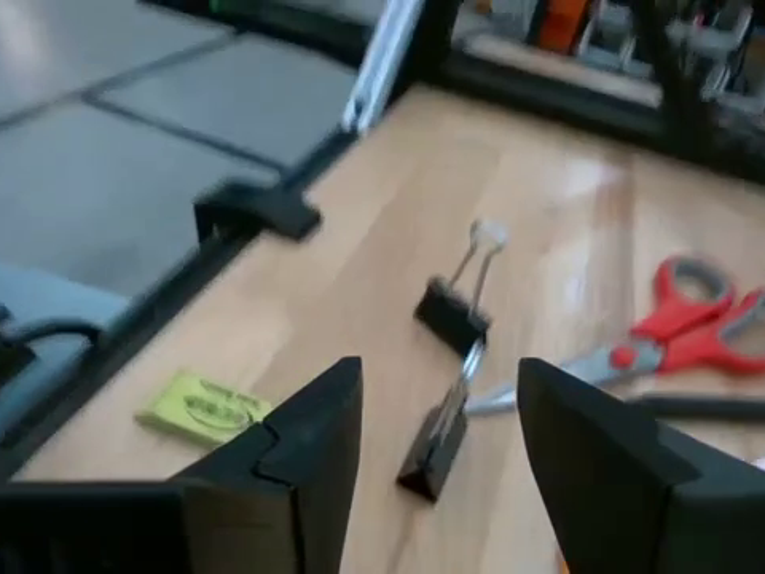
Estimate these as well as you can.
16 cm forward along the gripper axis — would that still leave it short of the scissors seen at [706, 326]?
Nope.
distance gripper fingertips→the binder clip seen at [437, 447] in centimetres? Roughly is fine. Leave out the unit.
6
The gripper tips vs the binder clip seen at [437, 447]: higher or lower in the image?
Higher.
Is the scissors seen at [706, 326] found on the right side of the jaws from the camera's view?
Yep.
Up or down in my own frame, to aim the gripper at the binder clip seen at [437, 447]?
down
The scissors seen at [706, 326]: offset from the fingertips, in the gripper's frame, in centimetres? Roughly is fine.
right 14; down 4; forward 12
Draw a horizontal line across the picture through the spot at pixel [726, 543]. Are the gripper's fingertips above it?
Yep.
